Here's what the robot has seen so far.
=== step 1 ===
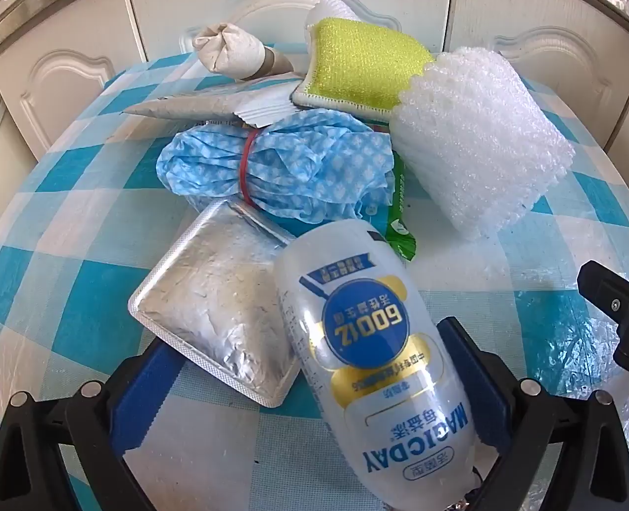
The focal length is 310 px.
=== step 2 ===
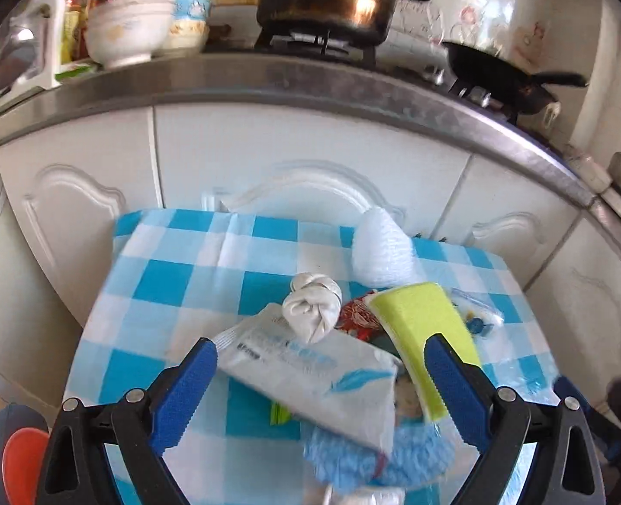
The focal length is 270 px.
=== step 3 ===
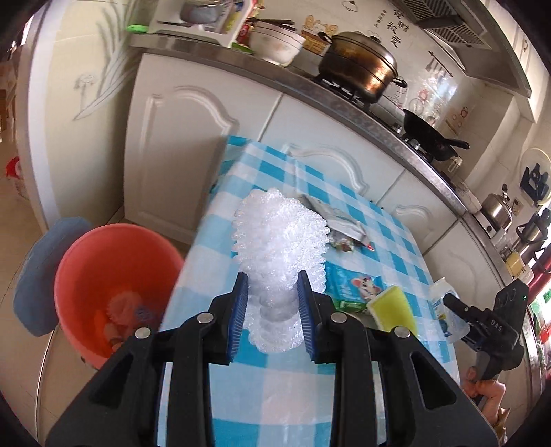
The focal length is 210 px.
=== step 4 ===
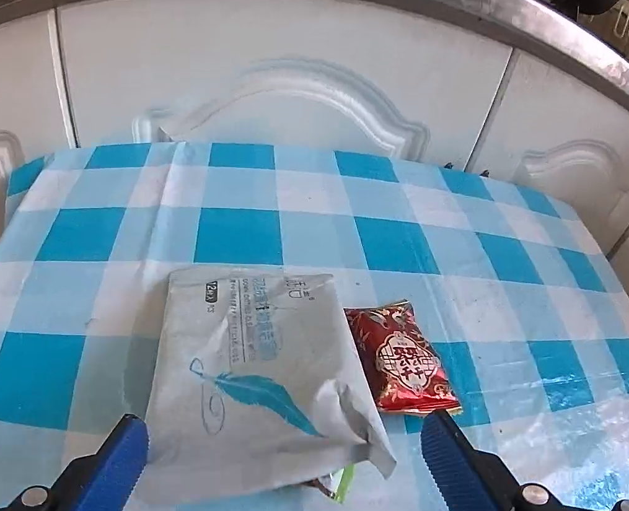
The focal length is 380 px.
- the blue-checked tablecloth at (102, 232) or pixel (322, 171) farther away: pixel (322, 171)
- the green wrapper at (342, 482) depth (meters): 0.135
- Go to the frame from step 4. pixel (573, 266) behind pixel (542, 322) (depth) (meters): 0.068
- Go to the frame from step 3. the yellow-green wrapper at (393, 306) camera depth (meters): 0.240
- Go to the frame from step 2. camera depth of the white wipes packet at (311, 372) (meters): 0.167
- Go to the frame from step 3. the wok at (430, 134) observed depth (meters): 0.581
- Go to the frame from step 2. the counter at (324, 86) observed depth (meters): 0.220
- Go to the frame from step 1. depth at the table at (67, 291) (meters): 0.123
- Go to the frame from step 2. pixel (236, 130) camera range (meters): 0.268
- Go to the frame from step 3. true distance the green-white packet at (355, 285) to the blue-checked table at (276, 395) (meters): 0.183
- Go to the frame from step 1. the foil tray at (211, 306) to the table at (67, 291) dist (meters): 0.099
